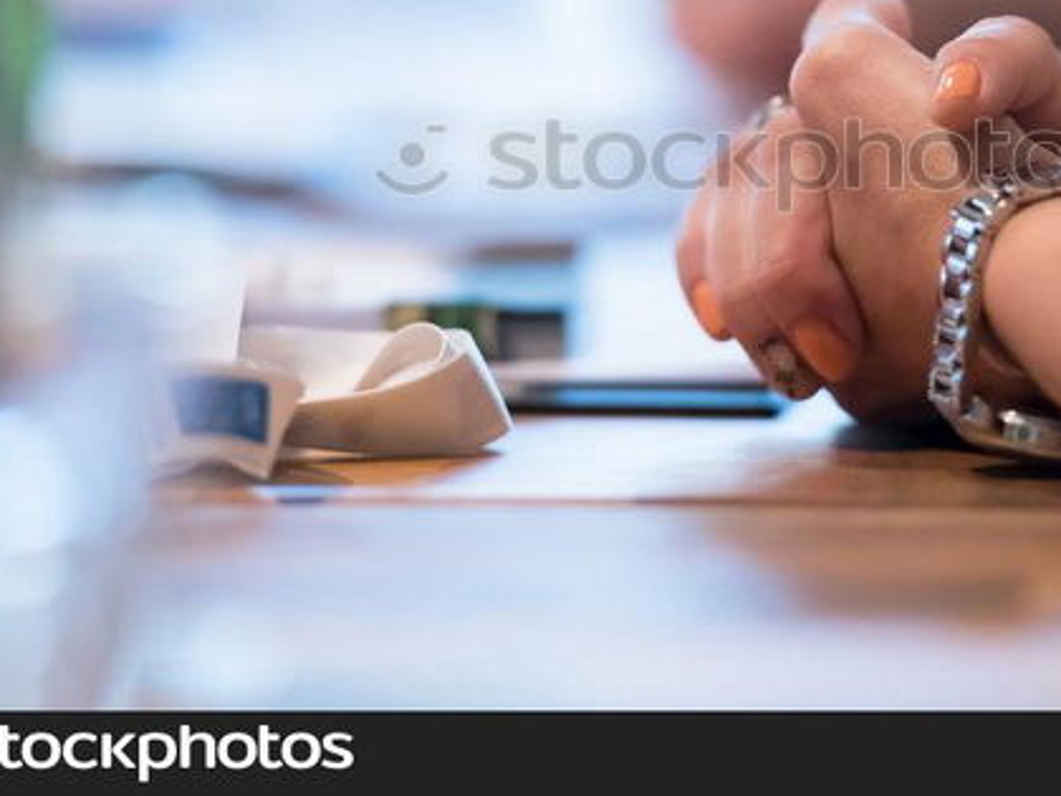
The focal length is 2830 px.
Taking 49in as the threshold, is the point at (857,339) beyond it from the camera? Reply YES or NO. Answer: NO
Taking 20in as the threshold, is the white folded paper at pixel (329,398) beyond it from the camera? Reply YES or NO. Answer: YES
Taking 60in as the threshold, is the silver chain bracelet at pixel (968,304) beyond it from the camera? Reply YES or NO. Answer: NO
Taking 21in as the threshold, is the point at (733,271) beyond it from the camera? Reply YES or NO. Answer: YES
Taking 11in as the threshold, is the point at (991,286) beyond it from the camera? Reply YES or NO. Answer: YES
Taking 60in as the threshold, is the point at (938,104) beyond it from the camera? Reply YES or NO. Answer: NO
